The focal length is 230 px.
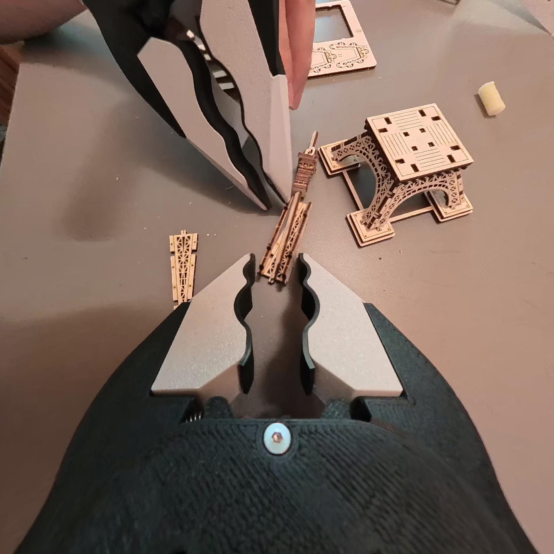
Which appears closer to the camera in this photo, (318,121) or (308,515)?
(308,515)

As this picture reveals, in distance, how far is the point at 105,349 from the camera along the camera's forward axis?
5.56 inches

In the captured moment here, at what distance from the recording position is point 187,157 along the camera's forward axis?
0.588ft

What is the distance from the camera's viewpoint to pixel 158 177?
0.17m

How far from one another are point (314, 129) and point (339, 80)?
5.8 cm

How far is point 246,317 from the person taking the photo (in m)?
0.15

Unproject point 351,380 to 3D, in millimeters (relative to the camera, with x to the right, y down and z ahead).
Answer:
(21, 29, 65)

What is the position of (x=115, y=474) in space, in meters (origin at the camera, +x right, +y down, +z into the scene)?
(-0.031, 0.038, 0.045)

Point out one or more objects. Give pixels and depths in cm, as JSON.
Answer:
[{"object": "grey tabletop", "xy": [449, 299], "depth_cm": 14.7}]

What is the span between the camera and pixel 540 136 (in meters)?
0.18

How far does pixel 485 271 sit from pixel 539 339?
48 millimetres

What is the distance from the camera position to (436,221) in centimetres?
16.2

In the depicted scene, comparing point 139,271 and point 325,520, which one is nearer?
point 325,520

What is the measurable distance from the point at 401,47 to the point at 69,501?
0.33m

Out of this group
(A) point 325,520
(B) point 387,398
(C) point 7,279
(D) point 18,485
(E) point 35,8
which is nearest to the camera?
(A) point 325,520

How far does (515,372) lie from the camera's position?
0.14 meters

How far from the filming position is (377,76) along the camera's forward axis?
0.20m

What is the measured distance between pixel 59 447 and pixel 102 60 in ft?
0.99
